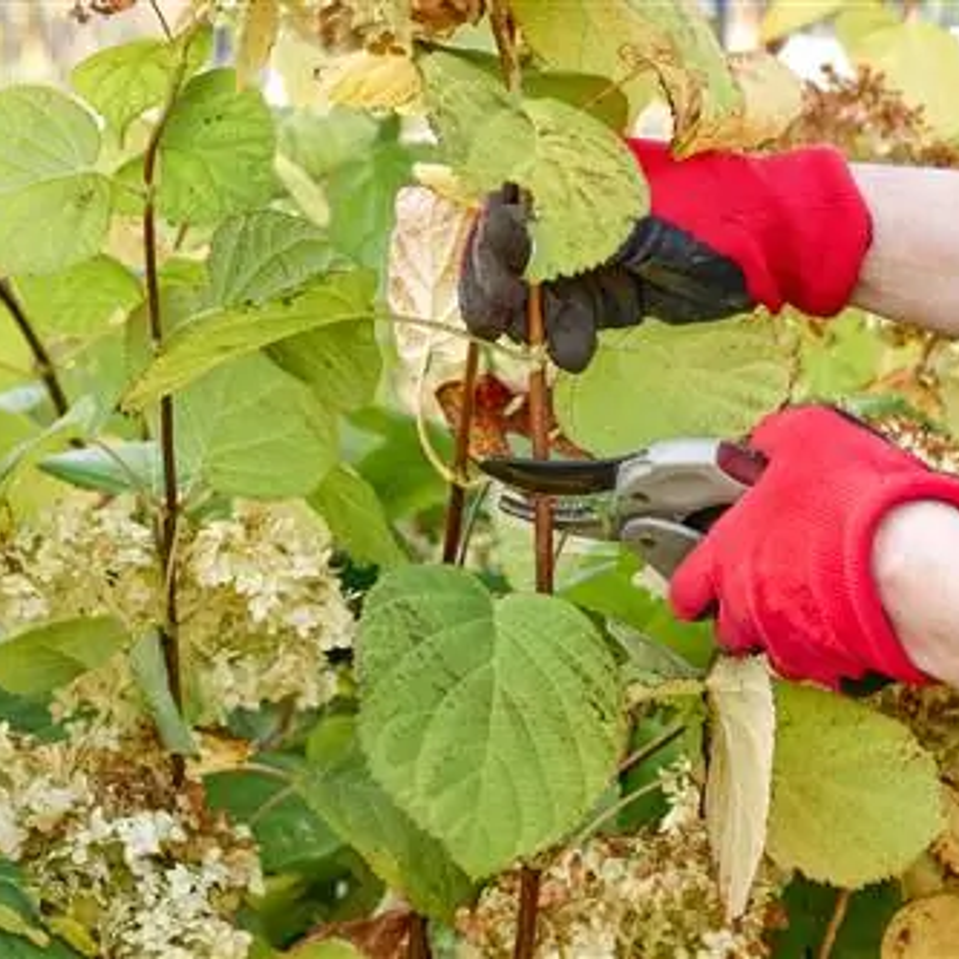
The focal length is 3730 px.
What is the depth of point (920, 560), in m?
1.748
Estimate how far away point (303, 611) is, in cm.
188.9
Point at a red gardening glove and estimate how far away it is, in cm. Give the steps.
Pixel: (683, 249)
Edge pixels: (462, 298), (868, 211)
Apparent span = sqrt((868 - 462)**2 + (298 - 211)**2) = 415 px
Physical span ~ 22.1 cm
Distance from the camera = focal length * physical span / apparent span = 3730 * 22.1 / 415 = 198.6 cm
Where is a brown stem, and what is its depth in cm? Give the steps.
Pixel: (162, 421)
Edge pixels: (174, 82), (179, 784)
Apparent span = sqrt((179 - 174)**2 + (784 - 82)**2) = 702 px
Physical span ~ 35.9 cm
Distance from the camera = focal length * physical span / apparent span = 3730 * 35.9 / 702 = 190.8 cm
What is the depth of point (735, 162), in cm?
201.8
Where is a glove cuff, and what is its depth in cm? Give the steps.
Pixel: (862, 560)
Edge pixels: (865, 658), (928, 473)
Apparent span = sqrt((928 - 865)**2 + (658 - 473)**2) = 195 px
Physical span ~ 9.2 cm
Distance from the camera = focal length * physical span / apparent span = 3730 * 9.2 / 195 = 176.0 cm
